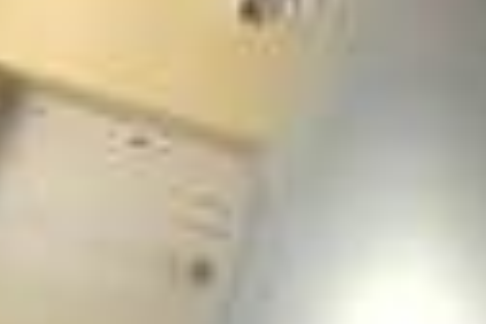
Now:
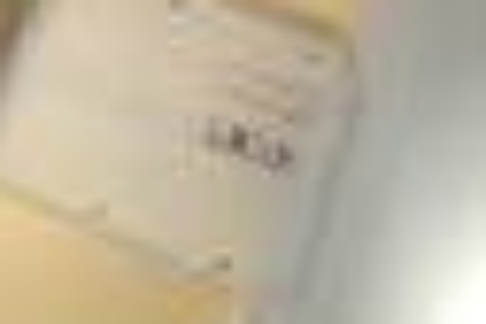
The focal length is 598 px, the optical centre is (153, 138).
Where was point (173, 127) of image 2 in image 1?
[125, 259]
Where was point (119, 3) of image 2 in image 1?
[75, 143]
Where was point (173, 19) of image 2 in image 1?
[130, 154]
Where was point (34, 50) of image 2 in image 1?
out of view
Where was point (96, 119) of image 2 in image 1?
[56, 255]
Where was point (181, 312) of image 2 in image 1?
out of view
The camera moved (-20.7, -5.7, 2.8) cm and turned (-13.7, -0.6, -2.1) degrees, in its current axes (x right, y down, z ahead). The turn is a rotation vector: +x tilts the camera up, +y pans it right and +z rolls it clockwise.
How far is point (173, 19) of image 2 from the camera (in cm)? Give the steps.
In image 1: (130, 154)
Lens distortion: small
Corrected for the turn = (130, 154) rotated by (13.7, 0.6, 2.1) degrees = (138, 8)
Shift in x = 138 - 173 = -35 px
Pixels from centre = 138 - 153 = -15 px
Depth = (focal length * move right - pixels from centre * move ahead) / shift = (598 * (-20.7) - (-15) * 2.8) / (-35) = (-12378.6 - (-42)) / (-35) = -12336.6 / (-35) = 352.5 cm
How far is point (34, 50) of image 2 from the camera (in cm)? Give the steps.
In image 1: out of view, so can't triangulate
Depth ~ 366.6 cm
